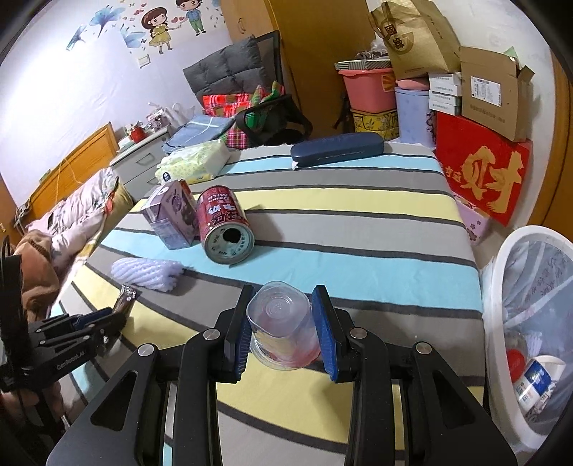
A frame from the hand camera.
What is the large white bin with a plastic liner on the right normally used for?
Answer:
Holding rubbish
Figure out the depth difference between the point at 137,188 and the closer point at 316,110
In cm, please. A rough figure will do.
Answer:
approx. 17 centimetres
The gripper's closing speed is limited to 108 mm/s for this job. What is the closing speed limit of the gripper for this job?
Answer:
108 mm/s
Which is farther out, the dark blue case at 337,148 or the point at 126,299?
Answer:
the dark blue case
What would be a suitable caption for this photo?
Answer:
A black gripper reaches over a striped surface scattered with household items in a cluttered room.
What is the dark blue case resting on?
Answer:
The dark blue case is resting on the striped surface.
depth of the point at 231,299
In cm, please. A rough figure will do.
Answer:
approx. 18 centimetres
